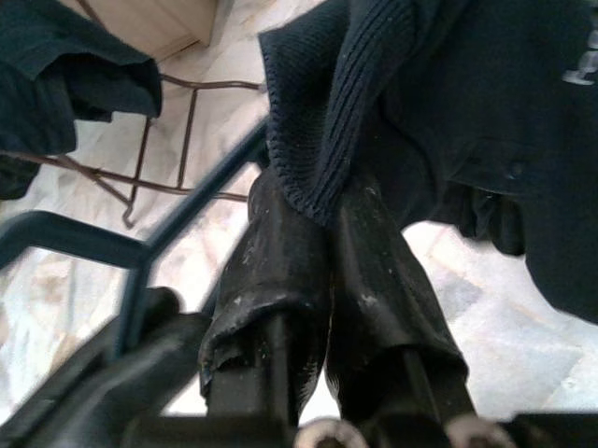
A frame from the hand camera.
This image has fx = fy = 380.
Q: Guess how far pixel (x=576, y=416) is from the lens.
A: 74 millimeters
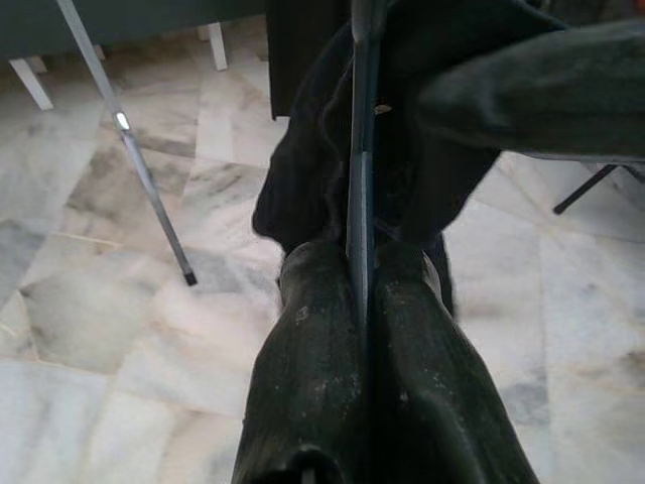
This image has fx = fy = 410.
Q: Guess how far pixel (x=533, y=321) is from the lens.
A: 944 millimeters
